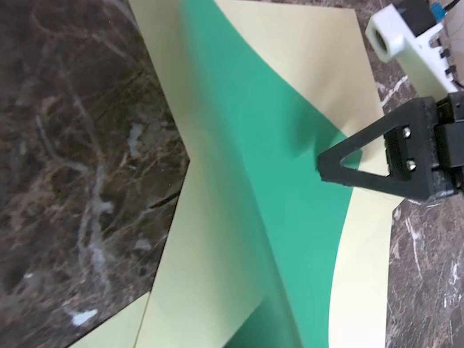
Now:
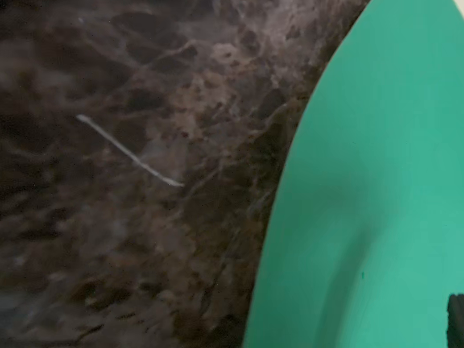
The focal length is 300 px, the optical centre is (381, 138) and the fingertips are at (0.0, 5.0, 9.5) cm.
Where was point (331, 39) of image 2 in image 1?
[47, 76]
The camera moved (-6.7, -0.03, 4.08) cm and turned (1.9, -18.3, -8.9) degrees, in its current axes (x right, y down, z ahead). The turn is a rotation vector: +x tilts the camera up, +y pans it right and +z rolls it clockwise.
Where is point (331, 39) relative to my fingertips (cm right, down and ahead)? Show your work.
Same point in image 1: (47, 76)
Lens distortion: small
Without the rotation = (47, 76) rotated by (-1.9, 18.3, 8.9) degrees = (219, 66)
Shift in x = 219 - 331 = -112 px
Pixels from centre = 219 - 381 = -162 px
Depth = (focal length × move right - pixels from centre × move ahead) / shift = (300 × (-6.7) - (-162) × 4.08) / (-112) = (-2010 - (-660.96)) / (-112) = -1349.04 / (-112) = 12.0 cm
Right of the camera ≈ -2.0 cm
Down from the camera ≈ -3.7 cm
From the fingertips = (right, down, depth) - fingertips = (-2.0, -3.7, 12.0) - (0.0, 5.0, 9.5) = (-2.0, -8.7, 2.5) cm
Is that point where the fingertips would close? no
